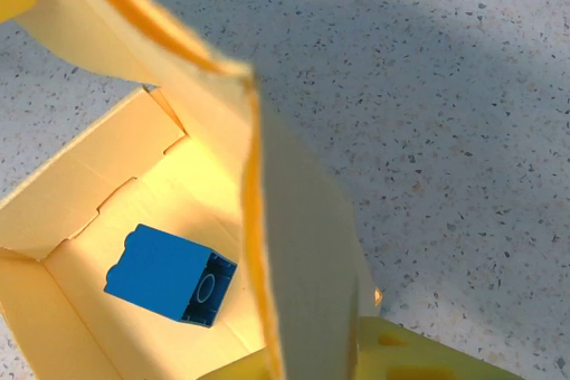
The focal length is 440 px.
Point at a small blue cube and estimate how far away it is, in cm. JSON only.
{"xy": [168, 274], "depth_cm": 18.3}
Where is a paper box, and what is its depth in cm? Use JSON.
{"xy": [193, 159], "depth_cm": 23.7}
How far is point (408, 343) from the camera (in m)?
0.077
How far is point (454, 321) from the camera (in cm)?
19.2
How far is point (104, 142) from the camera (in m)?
0.209
